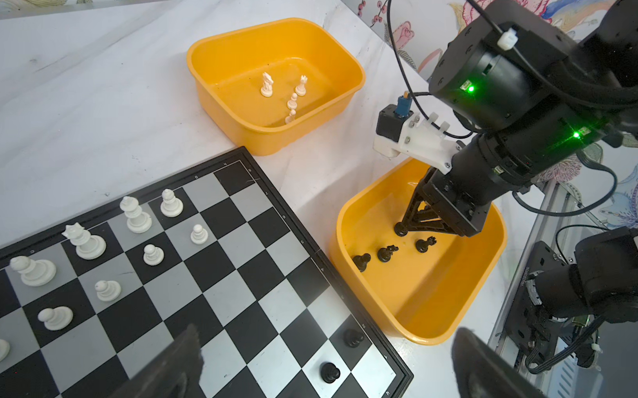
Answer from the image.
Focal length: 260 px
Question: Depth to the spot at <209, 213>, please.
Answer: 29.2cm

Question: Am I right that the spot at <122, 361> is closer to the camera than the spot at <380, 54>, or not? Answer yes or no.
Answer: yes

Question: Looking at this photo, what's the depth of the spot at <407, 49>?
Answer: 67.2cm

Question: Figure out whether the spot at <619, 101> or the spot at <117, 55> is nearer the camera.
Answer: the spot at <619, 101>

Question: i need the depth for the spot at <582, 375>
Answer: 36.1cm

